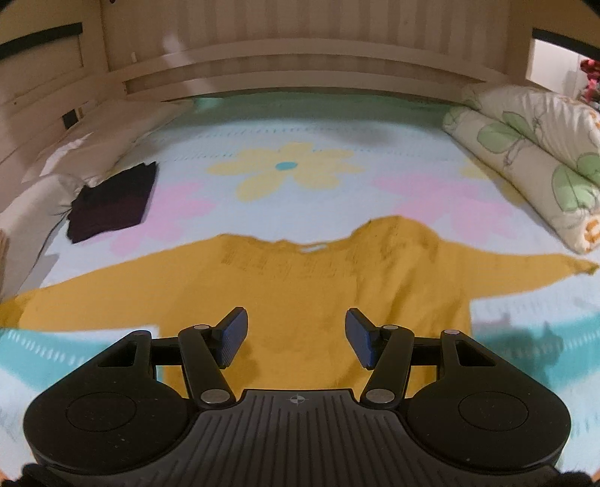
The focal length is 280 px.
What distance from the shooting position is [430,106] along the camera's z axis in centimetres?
94.8

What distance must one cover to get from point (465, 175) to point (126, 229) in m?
0.768

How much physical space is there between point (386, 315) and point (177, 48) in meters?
1.226

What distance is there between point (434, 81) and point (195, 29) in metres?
1.015

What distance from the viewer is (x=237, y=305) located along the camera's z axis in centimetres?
33.9

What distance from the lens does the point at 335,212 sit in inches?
18.84

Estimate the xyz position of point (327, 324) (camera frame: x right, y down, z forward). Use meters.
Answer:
(0.034, 0.085, 0.319)

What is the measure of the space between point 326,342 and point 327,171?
1.296ft

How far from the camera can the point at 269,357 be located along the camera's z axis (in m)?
0.288

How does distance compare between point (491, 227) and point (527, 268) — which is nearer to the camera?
point (527, 268)

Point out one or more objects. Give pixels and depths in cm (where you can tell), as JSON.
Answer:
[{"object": "flowered bedsheet", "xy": [300, 131], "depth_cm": 74.3}, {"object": "mustard sweater", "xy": [300, 277], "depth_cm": 37.0}, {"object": "rolled floral quilt", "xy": [532, 157]}, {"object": "folded dark garment", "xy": [112, 202], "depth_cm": 50.6}]

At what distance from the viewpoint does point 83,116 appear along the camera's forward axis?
0.766 meters

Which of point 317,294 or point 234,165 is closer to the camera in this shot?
point 317,294

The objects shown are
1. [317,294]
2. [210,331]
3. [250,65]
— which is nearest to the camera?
[210,331]

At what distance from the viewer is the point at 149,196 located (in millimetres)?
542

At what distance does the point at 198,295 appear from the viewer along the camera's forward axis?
0.350m

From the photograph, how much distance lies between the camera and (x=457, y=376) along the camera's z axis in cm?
6.4

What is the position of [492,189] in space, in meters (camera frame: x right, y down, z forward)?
(0.461, -0.148, 0.530)
